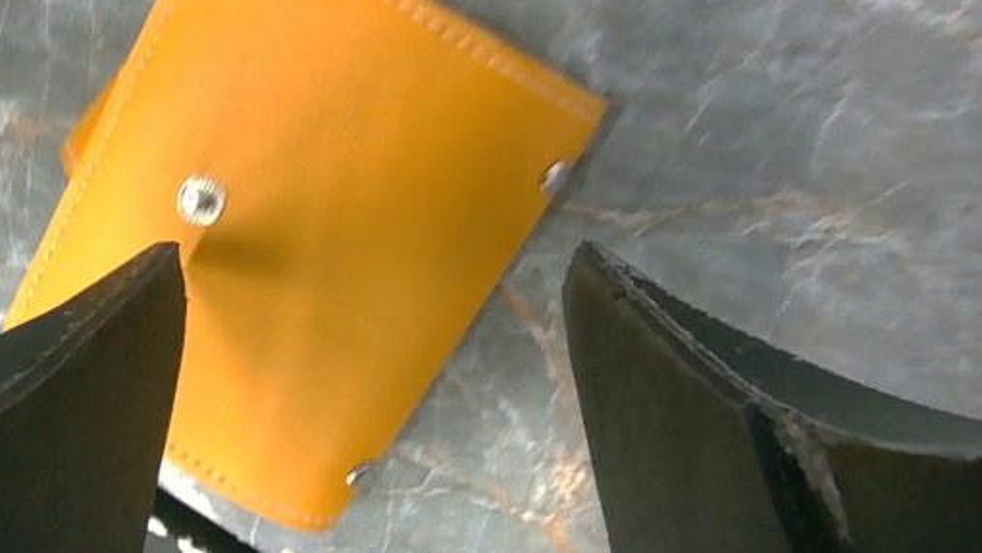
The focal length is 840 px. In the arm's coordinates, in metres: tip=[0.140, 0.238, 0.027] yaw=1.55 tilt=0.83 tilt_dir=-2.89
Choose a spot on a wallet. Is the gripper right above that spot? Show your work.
Wallet: at (328, 137)
Where the gripper would land: (382, 252)
Offset right in the image ≈ -0.008 m
Offset up in the image ≈ 0.021 m
Image right, in the arm's axes = (cos(yaw), sin(yaw)) = (cos(1.55), sin(1.55)) = (0.021, 1.000)
Image up, in the arm's axes = (-sin(yaw), cos(yaw)) = (-1.000, 0.021)
Move = offset right · image right + offset up · image up = -0.008 · (0.021, 1.000) + 0.021 · (-1.000, 0.021) = (-0.021, -0.008) m
Goal = tip + move = (0.140, 0.238) + (-0.021, -0.008) = (0.119, 0.230) m
Distance to move = √((-0.021)² + (-0.008)²) = 0.022 m
Lined up (within 0.02 m)? 0.022 ≥ 0.02, so no
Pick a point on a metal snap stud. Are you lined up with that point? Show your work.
Metal snap stud: at (203, 199)
Where the gripper would land: (382, 252)
Offset right in the image ≈ -0.033 m
Offset up in the image ≈ 0.009 m
Image right, in the arm's axes = (cos(yaw), sin(yaw)) = (cos(1.55), sin(1.55)) = (0.021, 1.000)
Image up, in the arm's axes = (-sin(yaw), cos(yaw)) = (-1.000, 0.021)
Move = offset right · image right + offset up · image up = -0.033 · (0.021, 1.000) + 0.009 · (-1.000, 0.021) = (-0.010, -0.033) m
Goal = tip + move = (0.140, 0.238) + (-0.010, -0.033) = (0.130, 0.205) m
Distance to move = √((-0.010)² + (-0.033)²) = 0.034 m
Lined up (within 0.02 m)? 0.034 ≥ 0.02, so no
